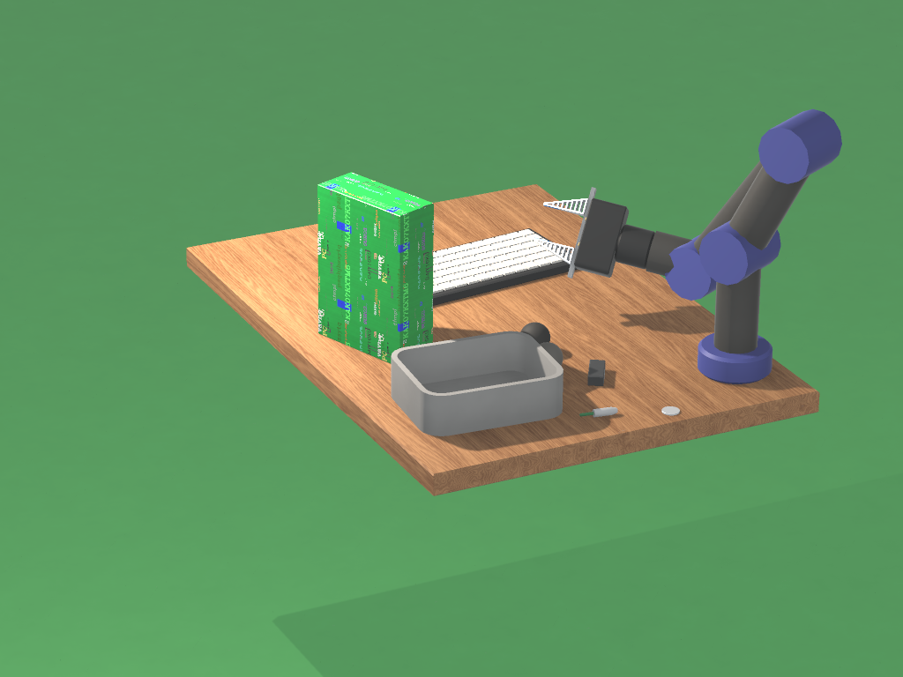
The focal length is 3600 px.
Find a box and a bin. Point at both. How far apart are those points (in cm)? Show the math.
Box: at (374, 265), depth ≈ 454.5 cm
Bin: at (476, 383), depth ≈ 452.4 cm
Offset across the image ≈ 19.6 cm
Depth offset = 454.5 - 452.4 = 2.1 cm
Distance = sqrt(offset across the image^2 + depth offset^2) = sqrt(19.6^2 + 2.1^2) = 19.7 cm
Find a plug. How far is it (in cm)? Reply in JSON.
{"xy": [601, 412], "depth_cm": 444.1}
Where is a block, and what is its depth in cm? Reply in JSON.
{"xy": [596, 373], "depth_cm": 452.8}
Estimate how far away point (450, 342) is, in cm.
451.1
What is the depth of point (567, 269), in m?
4.847
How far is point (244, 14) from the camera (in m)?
7.821
